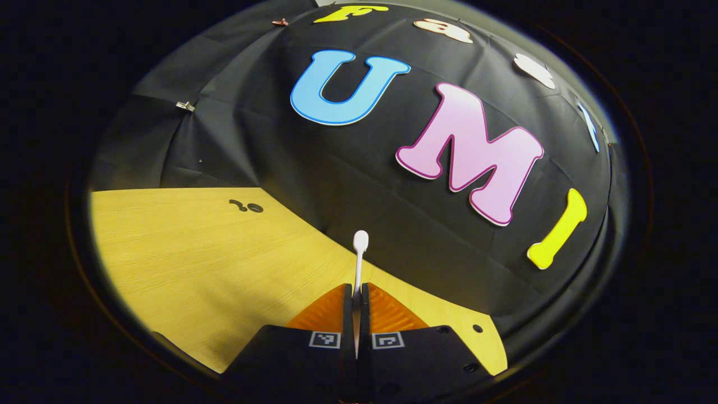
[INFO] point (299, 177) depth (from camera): 0.519 meters
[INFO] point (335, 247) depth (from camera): 0.512 meters
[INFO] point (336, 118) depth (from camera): 0.416 meters
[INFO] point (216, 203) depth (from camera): 0.378 meters
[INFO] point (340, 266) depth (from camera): 0.435 meters
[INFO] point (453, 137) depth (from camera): 0.349 meters
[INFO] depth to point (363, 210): 0.475 meters
